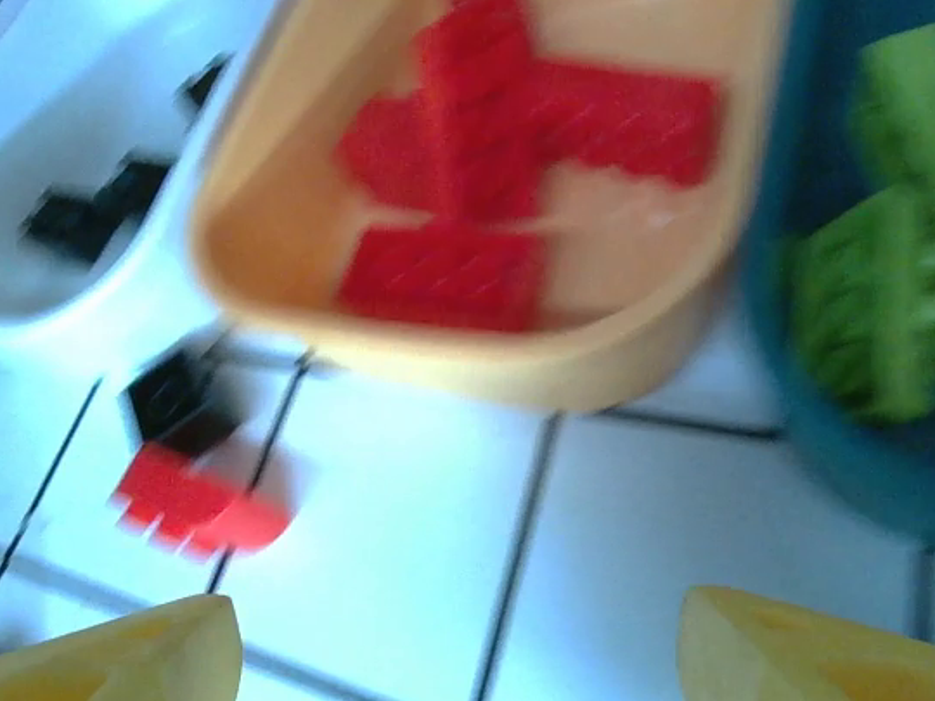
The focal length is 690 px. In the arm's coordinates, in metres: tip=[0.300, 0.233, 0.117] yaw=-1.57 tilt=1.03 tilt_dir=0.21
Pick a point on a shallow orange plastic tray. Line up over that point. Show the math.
Shallow orange plastic tray: at (641, 248)
Spot straight below the gripper: (587, 698)
Error right in the image ≈ 0.036 m
Error up in the image ≈ 0.133 m
Image right, in the arm's axes = (cos(yaw), sin(yaw)) = (cos(-1.57), sin(-1.57)) = (0.001, -1.000)
Image up, in the arm's axes = (-sin(yaw), cos(yaw)) = (1.000, 0.001)
Move = error right · image right + error up · image up = 0.036 · (0.001, -1.000) + 0.133 · (1.000, 0.001) = (0.133, -0.036) m
New position = tip + move = (0.300, 0.233) + (0.133, -0.036) = (0.433, 0.197) m
Distance to move = √(0.133² + (-0.036)²) = 0.138 m
Already lined up (within 0.02 m)? 0.138 ≥ 0.02, so no
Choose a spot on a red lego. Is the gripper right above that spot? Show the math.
Red lego: at (437, 274)
Spot straight below the gripper: (587, 698)
Error right in the image ≈ -0.028 m
Error up in the image ≈ 0.125 m
Image right, in the arm's axes = (cos(yaw), sin(yaw)) = (cos(-1.57), sin(-1.57)) = (0.001, -1.000)
Image up, in the arm's axes = (-sin(yaw), cos(yaw)) = (1.000, 0.001)
Move = error right · image right + error up · image up = -0.028 · (0.001, -1.000) + 0.125 · (1.000, 0.001) = (0.125, 0.028) m
New position = tip + move = (0.300, 0.233) + (0.125, 0.028) = (0.425, 0.261) m
Distance to move = √(0.125² + 0.028²) = 0.128 m
Lined up (within 0.02 m)? 0.128 ≥ 0.02, so no
